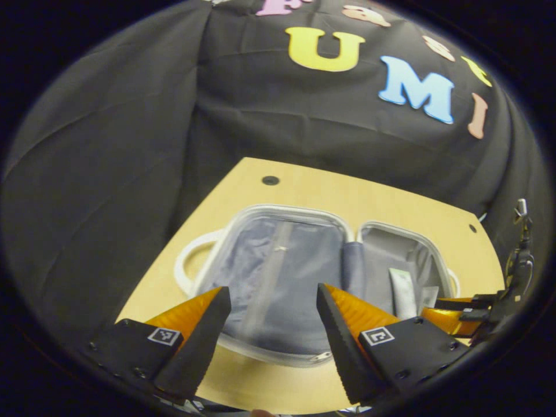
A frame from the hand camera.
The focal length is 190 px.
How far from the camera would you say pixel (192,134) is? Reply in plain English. Roughly 92.6 cm.
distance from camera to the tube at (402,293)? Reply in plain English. 27.0 cm from the camera.
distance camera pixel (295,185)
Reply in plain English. Looks like 60.7 cm.
